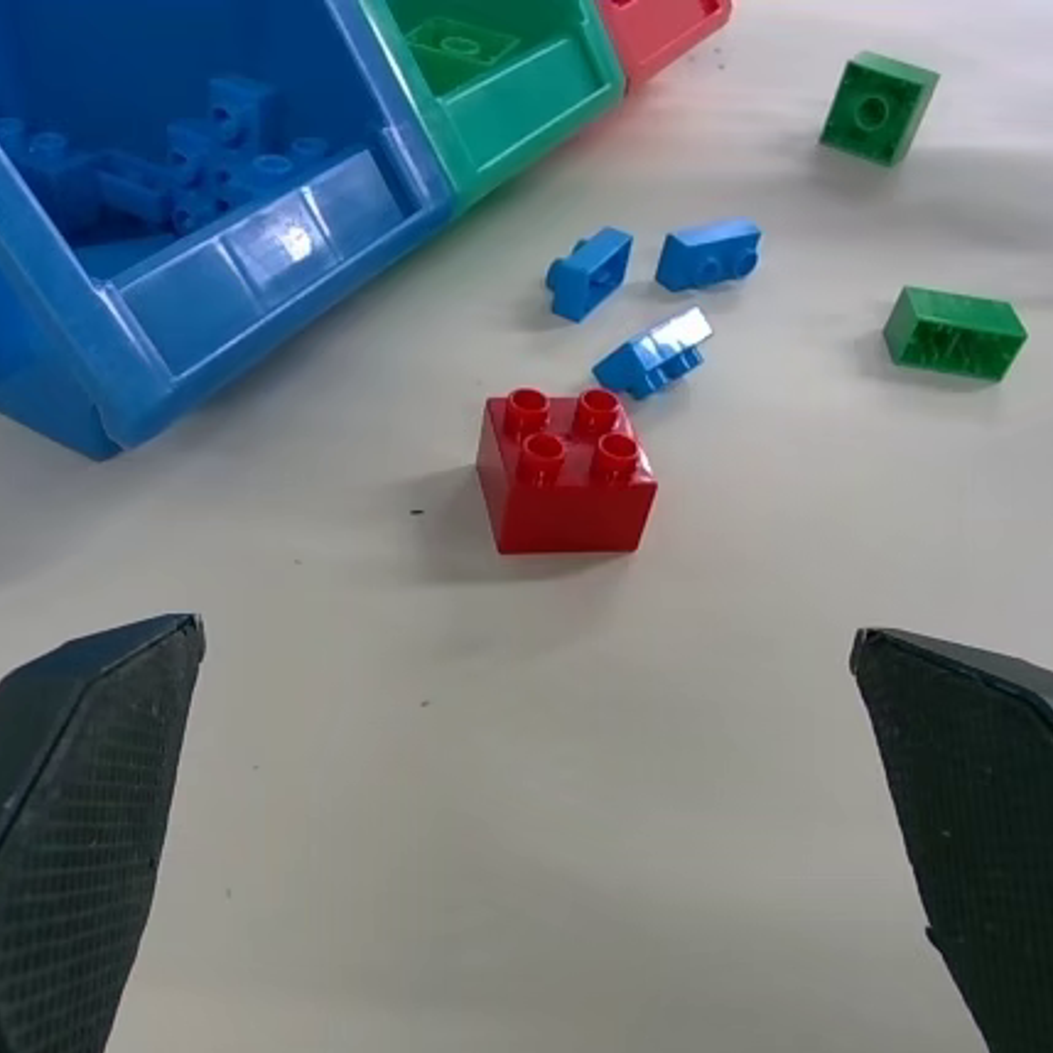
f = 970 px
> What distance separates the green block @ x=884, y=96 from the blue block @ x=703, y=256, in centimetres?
They're about 13.9 cm apart.
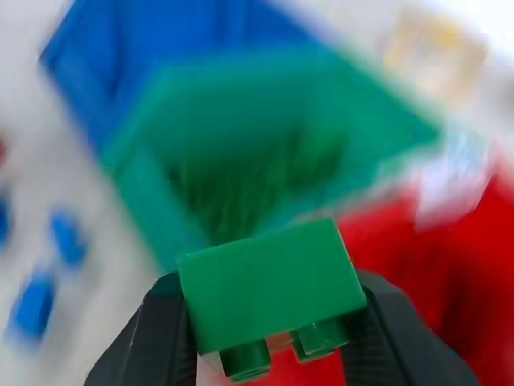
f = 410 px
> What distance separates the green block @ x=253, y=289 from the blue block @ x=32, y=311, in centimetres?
They're about 15.3 cm apart.
